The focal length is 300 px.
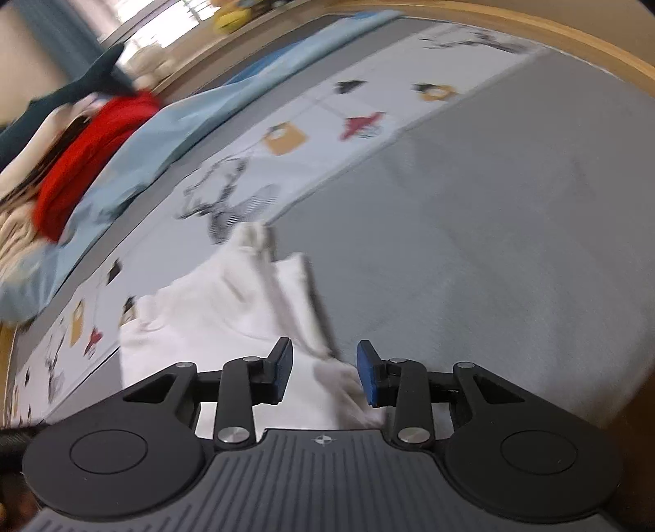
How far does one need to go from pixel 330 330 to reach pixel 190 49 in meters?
1.88

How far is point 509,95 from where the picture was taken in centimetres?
32.3

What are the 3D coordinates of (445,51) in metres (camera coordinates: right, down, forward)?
(0.239, -0.442, 0.453)

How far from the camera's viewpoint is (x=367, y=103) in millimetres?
445

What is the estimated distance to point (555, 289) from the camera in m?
0.20

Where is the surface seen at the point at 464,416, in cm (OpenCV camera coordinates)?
(3.6, 3.6, 6.7)

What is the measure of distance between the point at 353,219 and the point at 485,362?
199 mm

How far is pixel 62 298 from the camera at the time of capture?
685 millimetres

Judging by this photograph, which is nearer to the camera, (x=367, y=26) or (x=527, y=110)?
(x=527, y=110)

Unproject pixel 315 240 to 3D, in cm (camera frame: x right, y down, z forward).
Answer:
(-1.1, -3.6, 33.2)

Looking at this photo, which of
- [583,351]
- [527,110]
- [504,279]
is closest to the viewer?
[583,351]

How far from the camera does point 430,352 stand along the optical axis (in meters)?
0.22

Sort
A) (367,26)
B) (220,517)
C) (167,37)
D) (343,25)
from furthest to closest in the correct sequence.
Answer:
(167,37) → (343,25) → (367,26) → (220,517)

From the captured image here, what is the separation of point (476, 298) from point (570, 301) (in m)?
0.08

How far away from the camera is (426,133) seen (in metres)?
0.35

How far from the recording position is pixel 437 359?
0.21 meters

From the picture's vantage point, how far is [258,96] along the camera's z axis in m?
0.68

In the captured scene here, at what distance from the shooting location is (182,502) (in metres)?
0.04

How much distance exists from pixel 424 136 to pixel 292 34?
1.08 meters

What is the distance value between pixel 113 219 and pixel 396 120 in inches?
31.32

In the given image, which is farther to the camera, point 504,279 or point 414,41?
point 414,41

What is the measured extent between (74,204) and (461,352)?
1.08 metres

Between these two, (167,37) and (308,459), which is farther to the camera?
(167,37)
